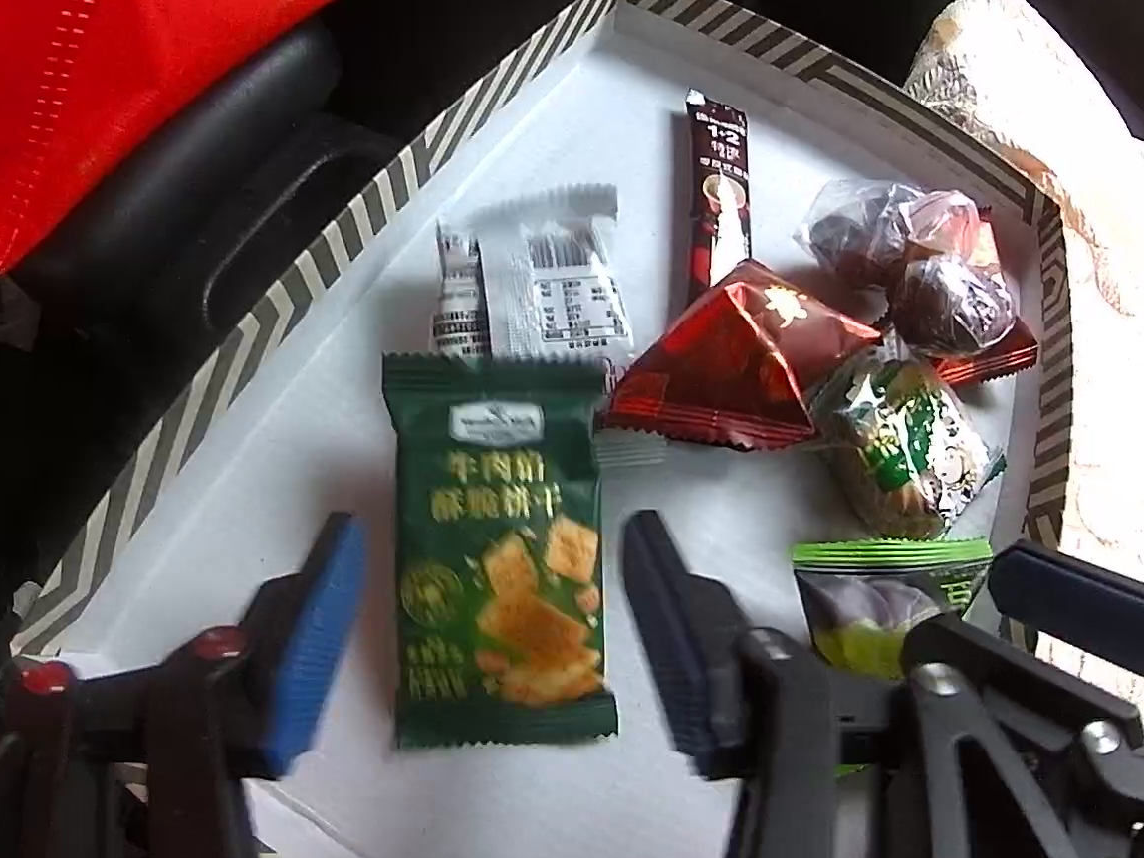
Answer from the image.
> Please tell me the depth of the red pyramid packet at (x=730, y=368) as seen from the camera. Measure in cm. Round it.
13 centimetres.
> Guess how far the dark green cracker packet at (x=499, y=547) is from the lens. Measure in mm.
I'd say 129 millimetres.
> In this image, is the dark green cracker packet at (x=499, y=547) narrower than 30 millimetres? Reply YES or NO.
NO.
